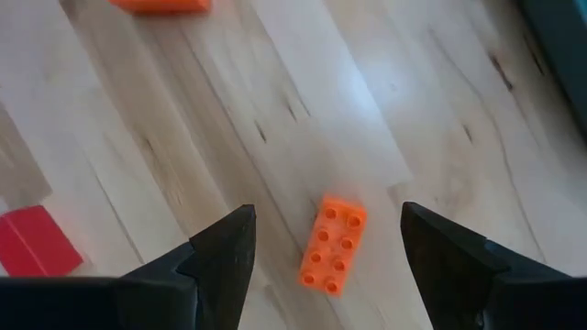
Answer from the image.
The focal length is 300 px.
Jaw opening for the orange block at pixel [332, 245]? 31 millimeters.
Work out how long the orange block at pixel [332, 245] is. 65 millimeters.
